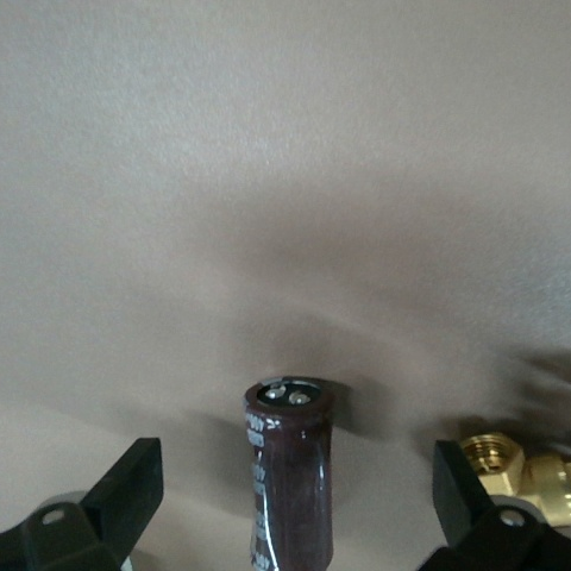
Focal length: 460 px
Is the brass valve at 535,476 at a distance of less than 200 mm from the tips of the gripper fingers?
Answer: yep
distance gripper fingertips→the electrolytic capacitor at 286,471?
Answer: 2.2 cm
